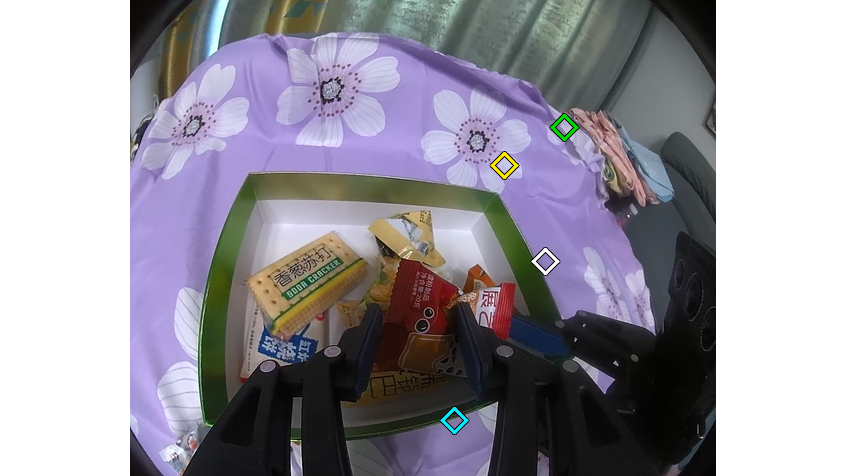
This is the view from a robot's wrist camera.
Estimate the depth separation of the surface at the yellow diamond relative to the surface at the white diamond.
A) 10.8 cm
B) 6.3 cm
A
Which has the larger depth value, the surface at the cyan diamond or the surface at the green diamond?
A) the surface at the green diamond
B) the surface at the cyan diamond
A
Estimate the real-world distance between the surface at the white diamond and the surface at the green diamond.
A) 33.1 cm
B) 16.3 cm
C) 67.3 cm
A
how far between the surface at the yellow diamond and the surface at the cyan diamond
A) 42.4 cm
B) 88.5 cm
A
